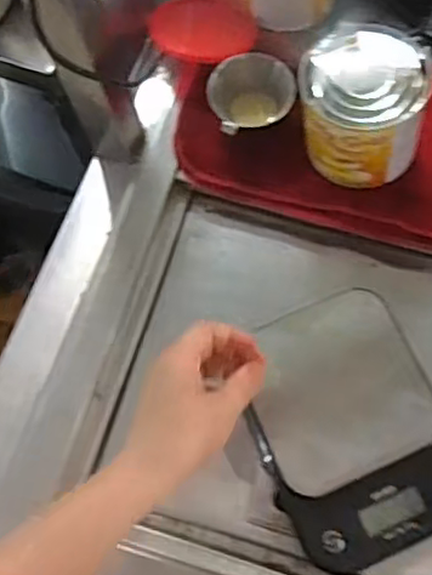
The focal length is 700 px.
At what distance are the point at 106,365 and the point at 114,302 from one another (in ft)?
0.18

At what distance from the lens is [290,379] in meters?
0.58

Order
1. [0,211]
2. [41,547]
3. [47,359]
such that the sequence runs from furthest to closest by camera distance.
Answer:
[0,211]
[47,359]
[41,547]

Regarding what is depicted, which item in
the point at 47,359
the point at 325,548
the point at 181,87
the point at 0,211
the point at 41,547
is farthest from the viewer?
the point at 0,211

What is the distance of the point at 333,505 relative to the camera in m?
0.55

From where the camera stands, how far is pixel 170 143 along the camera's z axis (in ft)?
2.15

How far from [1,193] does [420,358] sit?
2.491 feet

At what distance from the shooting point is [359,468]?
551 mm

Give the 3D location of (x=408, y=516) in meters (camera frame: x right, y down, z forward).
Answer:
(0.146, 0.172, 0.548)

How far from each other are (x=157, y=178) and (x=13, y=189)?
1.862 ft

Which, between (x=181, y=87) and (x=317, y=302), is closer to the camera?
(x=317, y=302)

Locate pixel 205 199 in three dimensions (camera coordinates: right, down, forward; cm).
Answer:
(-1.0, -8.5, 66.9)

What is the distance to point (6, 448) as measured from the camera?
58.2 cm

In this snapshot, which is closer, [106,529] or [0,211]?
[106,529]

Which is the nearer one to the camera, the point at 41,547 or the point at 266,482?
the point at 41,547

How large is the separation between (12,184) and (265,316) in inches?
26.42

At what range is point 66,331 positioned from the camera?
60.9cm

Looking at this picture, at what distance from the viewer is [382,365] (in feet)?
1.91

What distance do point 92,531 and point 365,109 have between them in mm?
351

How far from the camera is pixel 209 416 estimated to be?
44.2cm

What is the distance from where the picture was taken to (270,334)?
598mm

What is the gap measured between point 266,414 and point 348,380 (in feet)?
0.24

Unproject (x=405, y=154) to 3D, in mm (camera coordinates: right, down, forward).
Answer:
(164, -115, 592)
